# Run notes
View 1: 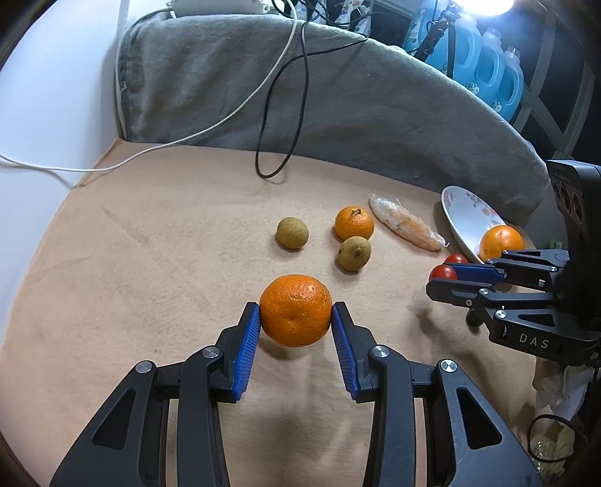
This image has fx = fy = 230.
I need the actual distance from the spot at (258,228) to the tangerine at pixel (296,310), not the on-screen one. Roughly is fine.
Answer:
4 inches
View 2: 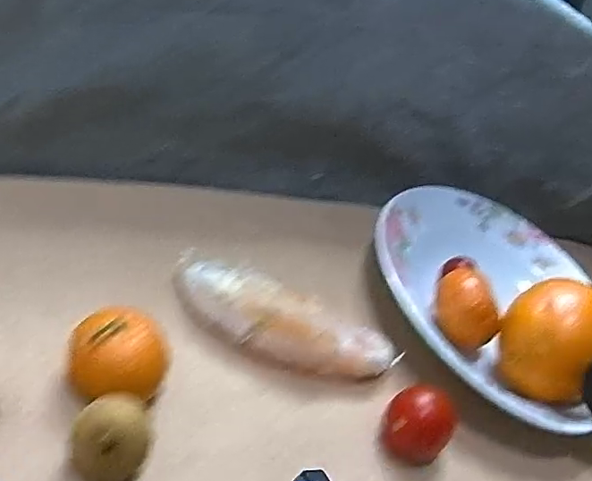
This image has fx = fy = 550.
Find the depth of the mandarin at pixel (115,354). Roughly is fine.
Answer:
7 inches
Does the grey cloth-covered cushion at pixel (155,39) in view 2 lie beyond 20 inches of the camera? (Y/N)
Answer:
N
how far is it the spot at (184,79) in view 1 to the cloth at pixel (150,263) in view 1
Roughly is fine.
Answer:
9 inches
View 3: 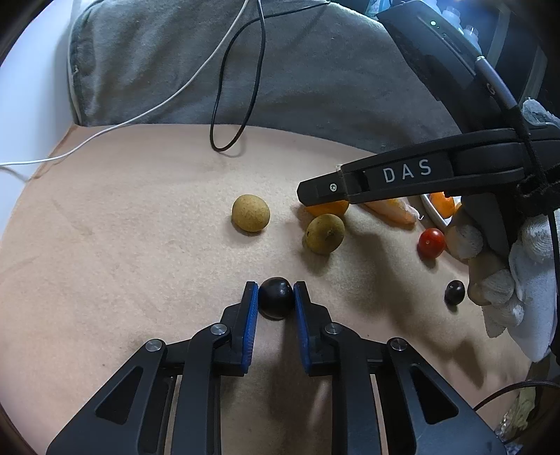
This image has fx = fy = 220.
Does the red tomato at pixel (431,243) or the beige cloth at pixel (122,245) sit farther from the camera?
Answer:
The red tomato
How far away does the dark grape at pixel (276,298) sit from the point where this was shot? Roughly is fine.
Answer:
4 inches
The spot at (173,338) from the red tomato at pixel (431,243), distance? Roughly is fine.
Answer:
9 inches
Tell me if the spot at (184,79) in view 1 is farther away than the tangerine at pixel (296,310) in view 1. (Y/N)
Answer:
Y
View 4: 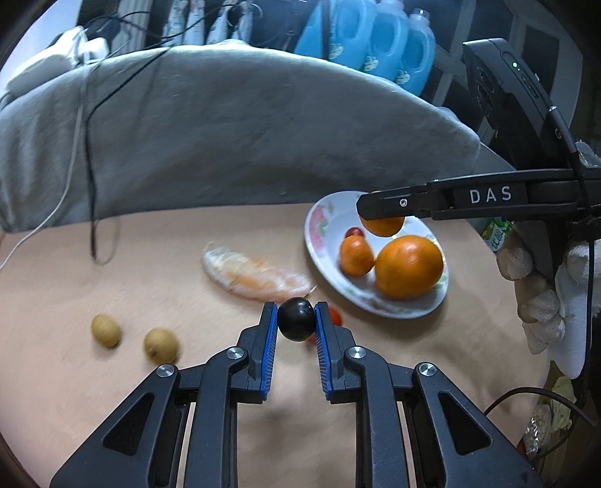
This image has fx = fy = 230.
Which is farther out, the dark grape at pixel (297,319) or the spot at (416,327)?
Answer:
The spot at (416,327)
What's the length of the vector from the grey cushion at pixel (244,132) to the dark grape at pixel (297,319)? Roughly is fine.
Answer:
8 inches
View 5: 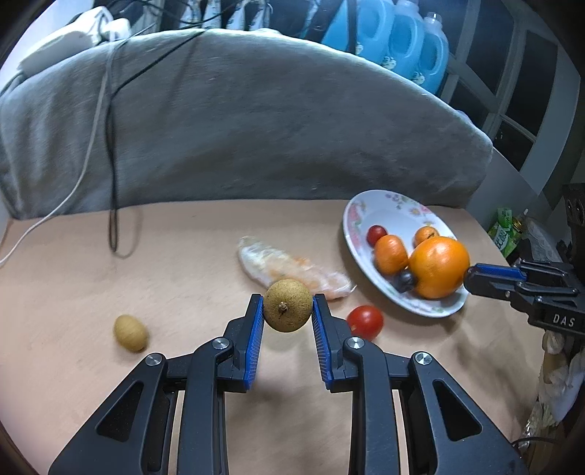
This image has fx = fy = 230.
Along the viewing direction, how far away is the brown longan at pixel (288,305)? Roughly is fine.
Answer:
4 inches
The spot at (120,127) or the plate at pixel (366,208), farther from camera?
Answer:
The plate at pixel (366,208)
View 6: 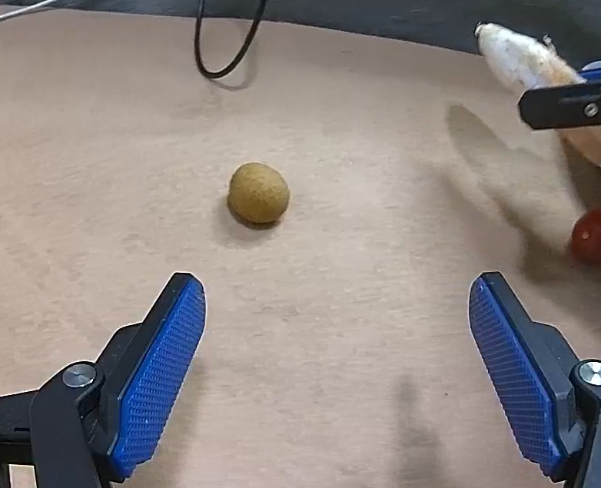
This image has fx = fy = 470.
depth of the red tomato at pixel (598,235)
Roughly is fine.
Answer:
8 inches
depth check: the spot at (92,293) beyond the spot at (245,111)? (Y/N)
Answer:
N
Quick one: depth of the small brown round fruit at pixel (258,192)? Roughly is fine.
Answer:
8 inches
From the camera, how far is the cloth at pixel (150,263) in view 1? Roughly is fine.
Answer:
6 inches
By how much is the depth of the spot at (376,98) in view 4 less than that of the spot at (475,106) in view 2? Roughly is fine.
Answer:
5 inches
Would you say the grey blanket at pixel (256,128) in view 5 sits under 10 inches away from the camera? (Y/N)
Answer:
Y
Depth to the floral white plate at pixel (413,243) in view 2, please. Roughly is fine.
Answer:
13 inches
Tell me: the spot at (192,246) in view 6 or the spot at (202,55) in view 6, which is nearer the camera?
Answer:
The spot at (192,246) in view 6
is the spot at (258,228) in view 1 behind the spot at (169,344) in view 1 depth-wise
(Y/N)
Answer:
Y
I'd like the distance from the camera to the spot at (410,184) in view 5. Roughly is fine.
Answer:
12 inches
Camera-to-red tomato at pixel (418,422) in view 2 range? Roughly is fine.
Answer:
8 inches
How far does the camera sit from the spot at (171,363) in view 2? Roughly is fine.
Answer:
8 inches
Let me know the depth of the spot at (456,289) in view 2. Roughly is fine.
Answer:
11 inches
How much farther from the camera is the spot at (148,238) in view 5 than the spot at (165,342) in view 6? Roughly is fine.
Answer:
4 inches
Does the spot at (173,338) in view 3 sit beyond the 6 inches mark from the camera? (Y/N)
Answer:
N
